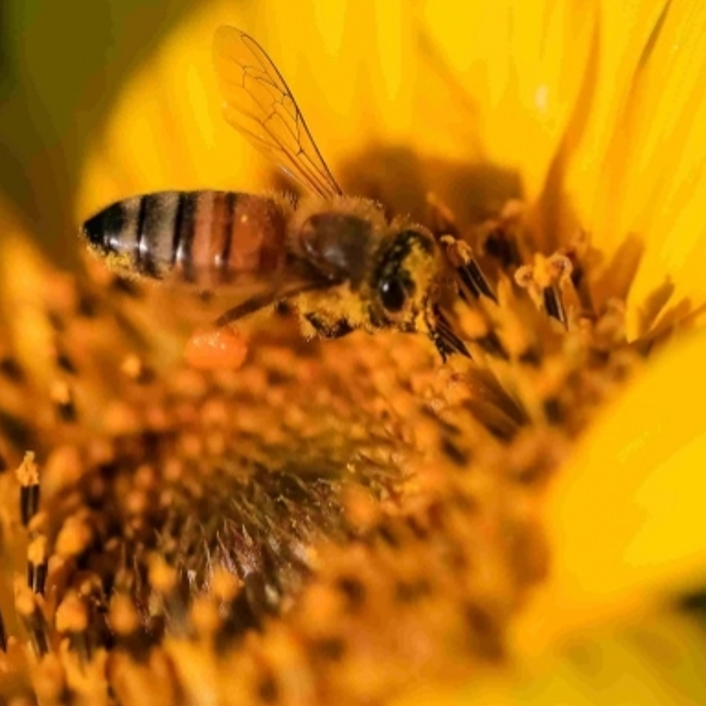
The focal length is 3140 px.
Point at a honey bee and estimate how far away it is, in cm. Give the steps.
Location: (276, 232)
Edges: (114, 203), (464, 350)
Size in pixels = √((464 - 114)² + (350 - 203)²) = 380 px
Real size ≈ 1.4 cm
Distance from the camera = focal length · real size / size in pixels = 3140 · 1.4 / 380 = 11.6 cm
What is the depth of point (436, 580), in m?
0.10
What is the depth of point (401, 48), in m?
0.11
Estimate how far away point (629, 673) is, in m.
0.08
